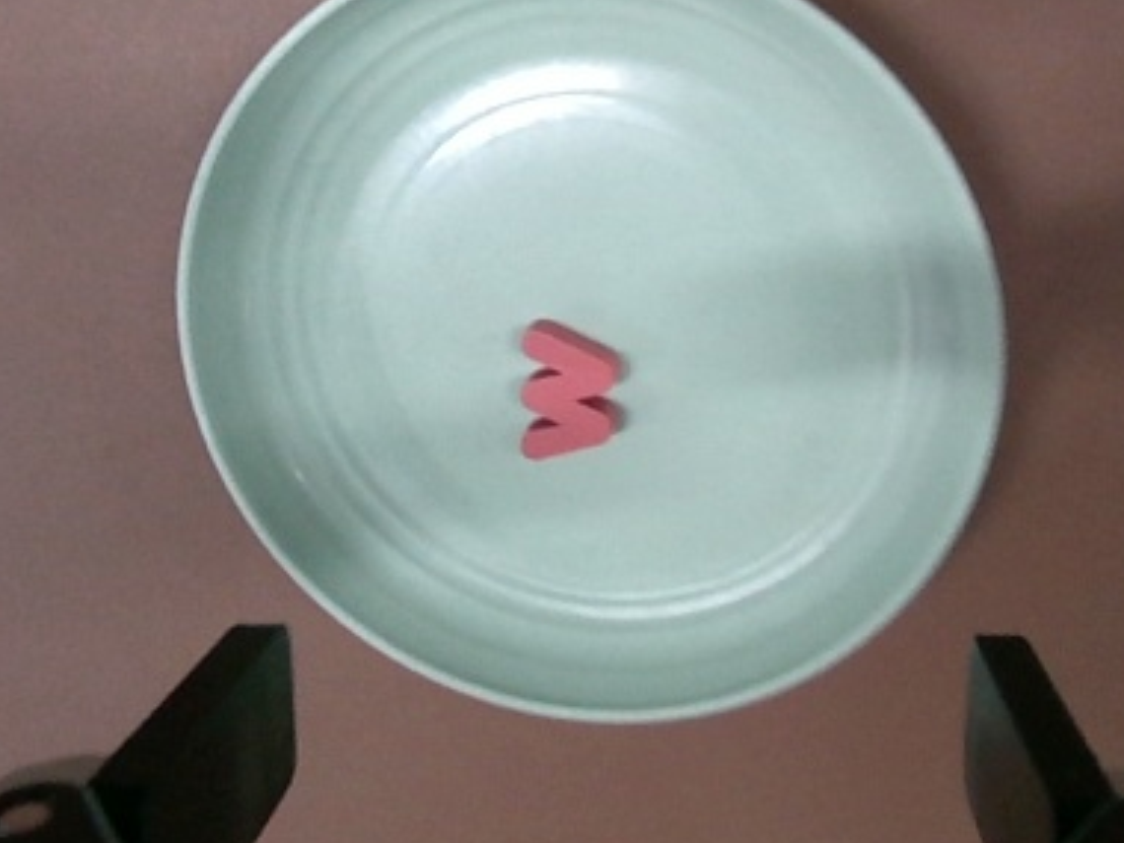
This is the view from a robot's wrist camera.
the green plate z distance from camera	27.9 cm.
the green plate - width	19.6 cm.
